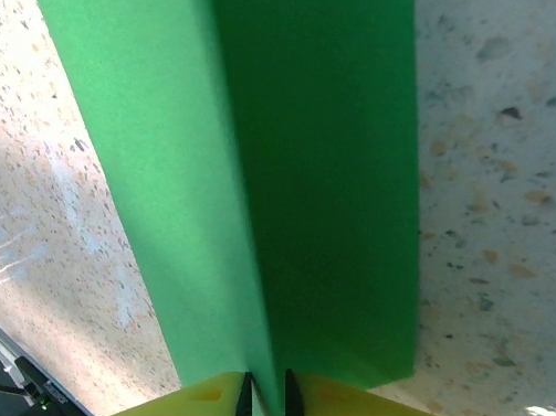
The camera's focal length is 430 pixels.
> Lateral offset, tool tip to the green paper @ (244,92), in mm?
4 to the left
> Tell me how far into the scene the green paper @ (244,92) sits, measured from the camera. Give it in mm. Just the number.
59
> Need the vertical delta between the gripper's pointing axis and the green paper @ (244,92) in tool coordinates. Give it in mm.
63 up
